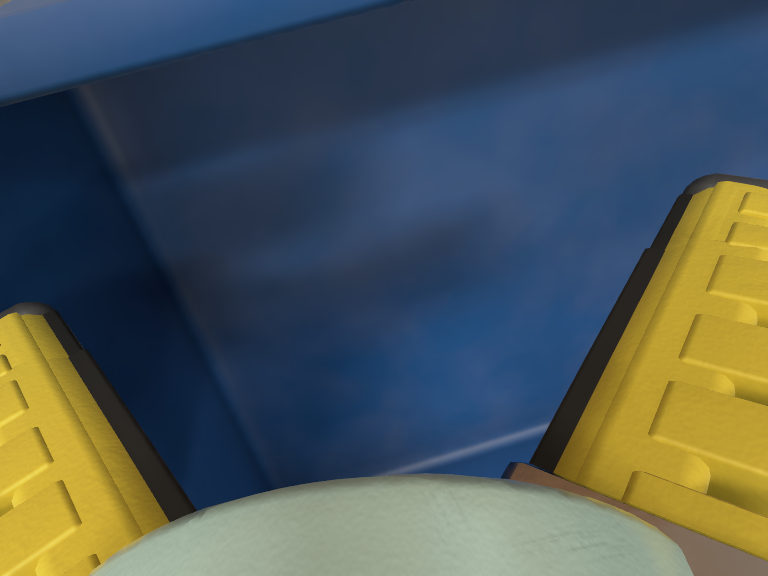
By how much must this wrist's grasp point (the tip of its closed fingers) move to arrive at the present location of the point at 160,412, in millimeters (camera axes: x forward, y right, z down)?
(82, -72, 38)

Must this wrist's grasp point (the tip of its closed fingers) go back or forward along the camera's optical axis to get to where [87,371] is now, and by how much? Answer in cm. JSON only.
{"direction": "back", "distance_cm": 2.4}

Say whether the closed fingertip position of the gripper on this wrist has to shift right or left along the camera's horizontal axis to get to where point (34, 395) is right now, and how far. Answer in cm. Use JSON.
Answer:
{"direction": "left", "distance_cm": 4.9}

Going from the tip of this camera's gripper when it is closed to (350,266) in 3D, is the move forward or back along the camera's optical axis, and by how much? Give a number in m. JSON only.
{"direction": "forward", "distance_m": 0.143}

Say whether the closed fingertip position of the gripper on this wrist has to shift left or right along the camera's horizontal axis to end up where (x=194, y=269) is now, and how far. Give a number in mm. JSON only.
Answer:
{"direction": "left", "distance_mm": 75}

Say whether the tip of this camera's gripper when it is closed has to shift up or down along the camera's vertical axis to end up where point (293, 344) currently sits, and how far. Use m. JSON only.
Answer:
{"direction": "down", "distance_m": 0.023}

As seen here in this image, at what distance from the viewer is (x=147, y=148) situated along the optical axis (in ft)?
0.708

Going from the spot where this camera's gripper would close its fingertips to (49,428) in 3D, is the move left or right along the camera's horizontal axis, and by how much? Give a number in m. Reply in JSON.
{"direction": "left", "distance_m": 0.043}

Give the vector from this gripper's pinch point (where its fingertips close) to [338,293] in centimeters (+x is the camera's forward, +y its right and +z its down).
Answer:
(15.0, -1.8, -0.1)

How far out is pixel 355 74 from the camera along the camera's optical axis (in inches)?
8.49

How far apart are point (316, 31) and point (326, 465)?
224 millimetres

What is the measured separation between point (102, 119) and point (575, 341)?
0.241m

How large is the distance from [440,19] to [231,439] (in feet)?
0.653

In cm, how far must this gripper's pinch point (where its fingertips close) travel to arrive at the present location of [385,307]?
15.9

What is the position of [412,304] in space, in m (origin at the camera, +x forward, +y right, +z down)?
(0.280, 0.013, 0.008)

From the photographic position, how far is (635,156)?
0.259 meters

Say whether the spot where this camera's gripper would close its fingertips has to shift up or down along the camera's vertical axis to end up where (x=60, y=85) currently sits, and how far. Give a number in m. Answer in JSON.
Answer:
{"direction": "up", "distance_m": 0.032}

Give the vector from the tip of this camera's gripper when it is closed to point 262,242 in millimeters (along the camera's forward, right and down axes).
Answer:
(128, -47, -22)

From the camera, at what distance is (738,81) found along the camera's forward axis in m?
0.249

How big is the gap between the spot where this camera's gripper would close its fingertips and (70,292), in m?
0.091
